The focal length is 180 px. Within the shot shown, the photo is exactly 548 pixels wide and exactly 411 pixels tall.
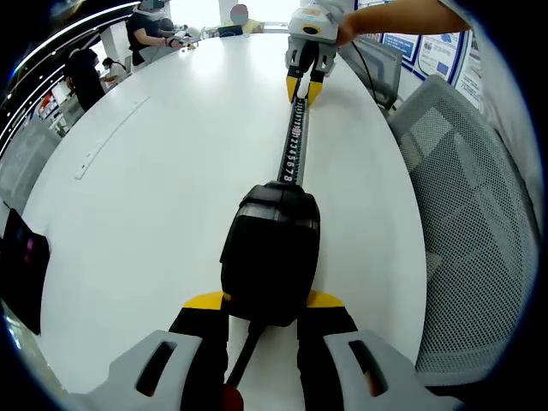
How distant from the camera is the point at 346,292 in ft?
0.460

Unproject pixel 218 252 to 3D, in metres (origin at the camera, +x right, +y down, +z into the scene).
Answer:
(-0.046, 0.042, 0.159)

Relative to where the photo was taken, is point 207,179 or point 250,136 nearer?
point 207,179

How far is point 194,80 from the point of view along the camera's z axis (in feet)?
1.237

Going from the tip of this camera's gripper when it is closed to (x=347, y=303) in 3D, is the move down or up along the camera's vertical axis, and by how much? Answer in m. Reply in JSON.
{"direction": "down", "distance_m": 0.028}

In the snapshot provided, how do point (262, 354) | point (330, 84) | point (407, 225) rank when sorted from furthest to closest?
point (330, 84)
point (407, 225)
point (262, 354)

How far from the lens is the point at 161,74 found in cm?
48.2

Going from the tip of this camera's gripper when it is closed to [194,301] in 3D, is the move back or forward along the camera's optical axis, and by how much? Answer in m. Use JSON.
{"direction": "back", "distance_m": 0.029}

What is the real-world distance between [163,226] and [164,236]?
12mm

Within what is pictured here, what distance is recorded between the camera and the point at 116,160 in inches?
9.00

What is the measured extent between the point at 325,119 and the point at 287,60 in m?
0.127

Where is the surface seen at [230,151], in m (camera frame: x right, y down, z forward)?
(-0.048, -0.070, 0.221)

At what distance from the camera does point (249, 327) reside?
12.0 cm

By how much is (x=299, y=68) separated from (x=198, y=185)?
251mm

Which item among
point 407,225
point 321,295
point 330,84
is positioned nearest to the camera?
point 321,295

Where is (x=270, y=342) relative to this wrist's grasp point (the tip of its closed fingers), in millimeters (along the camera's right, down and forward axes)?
(-2, 53, 3)

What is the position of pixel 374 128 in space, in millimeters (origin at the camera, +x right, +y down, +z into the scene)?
(186, -137, 258)

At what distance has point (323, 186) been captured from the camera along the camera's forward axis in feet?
0.639

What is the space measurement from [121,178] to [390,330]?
39.3cm

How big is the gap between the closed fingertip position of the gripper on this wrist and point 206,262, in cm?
7.2

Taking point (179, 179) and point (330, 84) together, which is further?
point (330, 84)

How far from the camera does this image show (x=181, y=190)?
0.633ft

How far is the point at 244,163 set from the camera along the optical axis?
0.210m

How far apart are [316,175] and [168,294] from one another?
20.0 cm

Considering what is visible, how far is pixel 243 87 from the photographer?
0.327 metres

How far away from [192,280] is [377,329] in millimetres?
181

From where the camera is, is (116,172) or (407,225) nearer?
(407,225)
